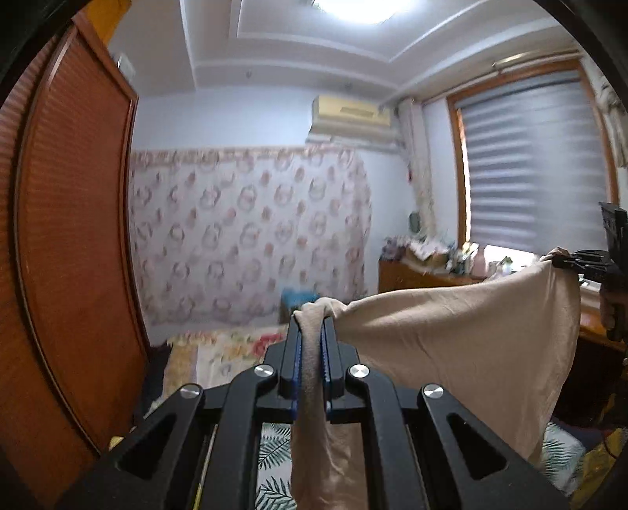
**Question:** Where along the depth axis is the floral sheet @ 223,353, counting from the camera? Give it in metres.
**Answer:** Estimated at 1.154 m.

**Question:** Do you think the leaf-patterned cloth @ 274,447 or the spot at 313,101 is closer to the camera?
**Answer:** The leaf-patterned cloth @ 274,447.

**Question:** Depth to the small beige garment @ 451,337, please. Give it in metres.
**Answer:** Looks like 0.127 m.

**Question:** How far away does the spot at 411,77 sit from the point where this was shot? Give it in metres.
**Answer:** Roughly 1.658 m.

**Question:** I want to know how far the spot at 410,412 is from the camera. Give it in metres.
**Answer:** 0.057 m or so.

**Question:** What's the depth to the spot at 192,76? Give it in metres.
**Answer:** Maybe 1.426 m.

